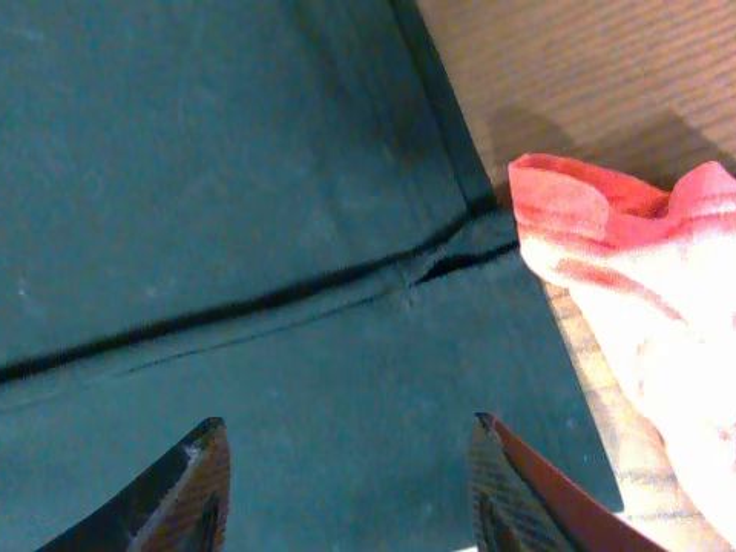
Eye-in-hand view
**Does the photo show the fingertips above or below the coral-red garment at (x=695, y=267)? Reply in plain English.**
The fingertips appear below the coral-red garment at (x=695, y=267) in the photo.

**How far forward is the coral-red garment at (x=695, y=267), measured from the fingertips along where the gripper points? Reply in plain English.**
About 6.8 cm.

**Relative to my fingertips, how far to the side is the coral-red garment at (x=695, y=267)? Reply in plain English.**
That's 10.7 cm to the right.

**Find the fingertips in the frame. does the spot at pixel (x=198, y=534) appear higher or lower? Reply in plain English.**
In the frame, the spot at pixel (x=198, y=534) appears lower than the fingertips.

